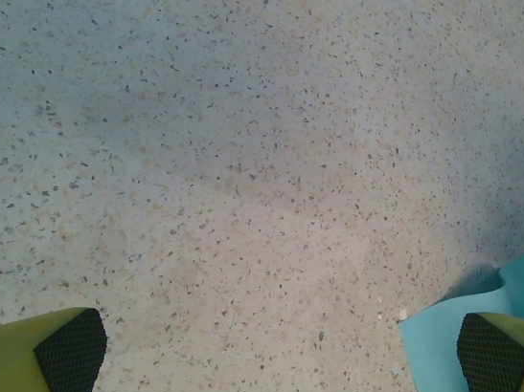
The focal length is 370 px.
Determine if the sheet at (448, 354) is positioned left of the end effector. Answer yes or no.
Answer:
No
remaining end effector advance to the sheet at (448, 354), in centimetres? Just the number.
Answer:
12.1
